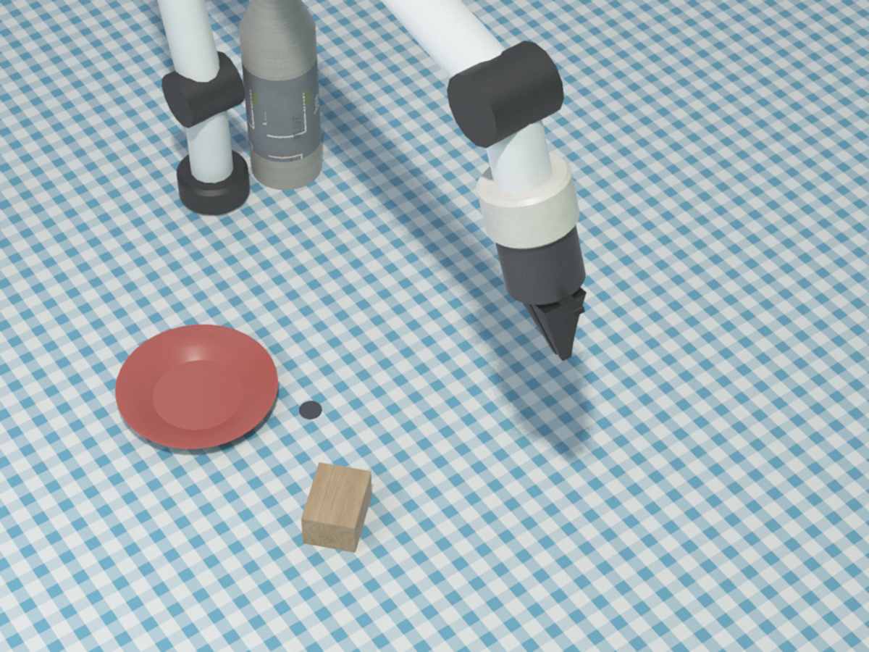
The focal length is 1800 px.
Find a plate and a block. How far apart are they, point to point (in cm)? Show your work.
Plate: pixel (196, 386), depth: about 170.8 cm
Block: pixel (337, 507), depth: about 157.5 cm
Difference in the image plane: about 17.3 cm
Depth difference = 170.8 - 157.5 = 13.3 cm
Straight-line distance = sqrt(difference in the image plane^2 + depth difference^2) = sqrt(17.3^2 + 13.3^2) = 21.8 cm
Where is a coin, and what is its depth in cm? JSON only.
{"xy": [310, 410], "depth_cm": 169.2}
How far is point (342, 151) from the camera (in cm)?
193.4
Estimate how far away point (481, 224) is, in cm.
186.2
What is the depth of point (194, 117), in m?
1.759
